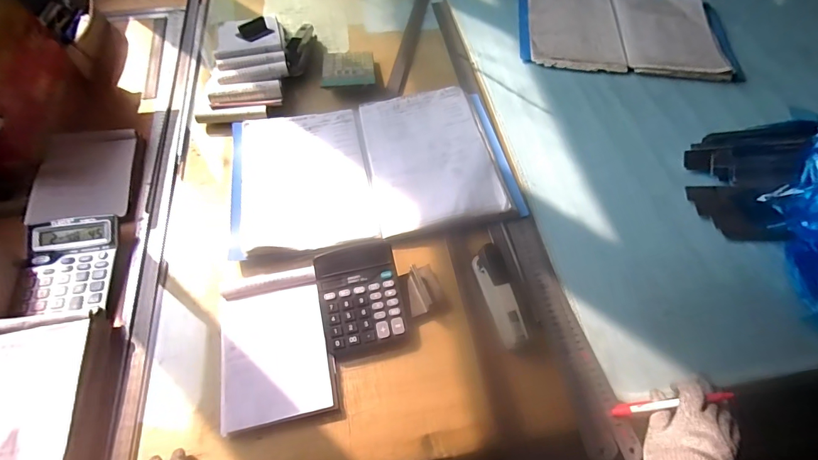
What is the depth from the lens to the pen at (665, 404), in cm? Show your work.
Opposite edges: (611, 411), (733, 397)
True span across the line of sight: about 15.8 cm
Span in the image = sqrt((733 - 611)^2 + (411 - 397)^2) = 123 px
Focal length: about 400 px
Depth = focal length * true span / span in the image = 400 * 15.8 / 123 = 51.4 cm
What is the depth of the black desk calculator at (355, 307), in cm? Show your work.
Opposite edges: (349, 247), (371, 350)
True span across the line of sight: about 15.0 cm
Span in the image = sqrt((371 - 349)^2 + (350 - 247)^2) = 105 px
Depth = focal length * true span / span in the image = 400 * 15.0 / 105 = 57.1 cm
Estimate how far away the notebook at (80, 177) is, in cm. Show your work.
Opposite edges: (35, 177), (132, 177)
True span across the line of sight: about 17.1 cm
Span in the image = 132 - 35 = 97 px
Depth = focal length * true span / span in the image = 400 * 17.1 / 97 = 70.5 cm
